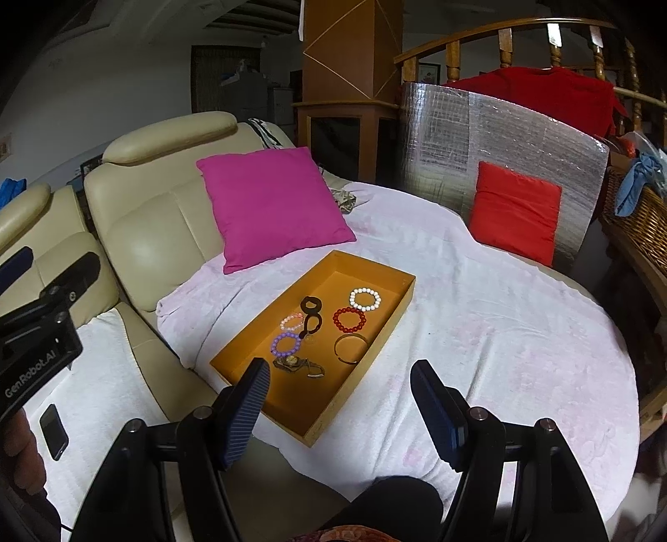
- the spot at pixel (310, 349) depth (centimeters): 44.0
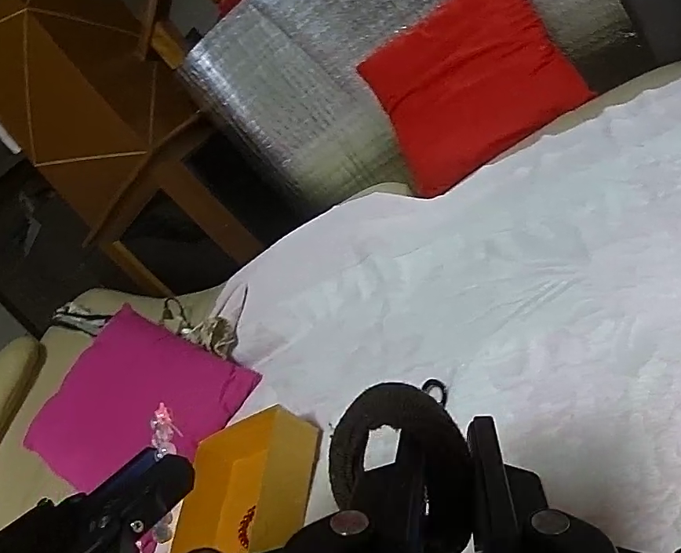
- the spot at pixel (497, 372) depth (centimeters): 41.3
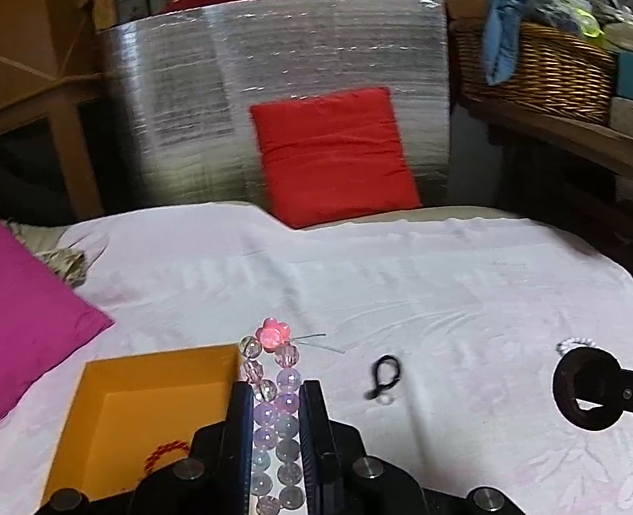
- the spot at pixel (102, 17) depth (centimeters): 91.5
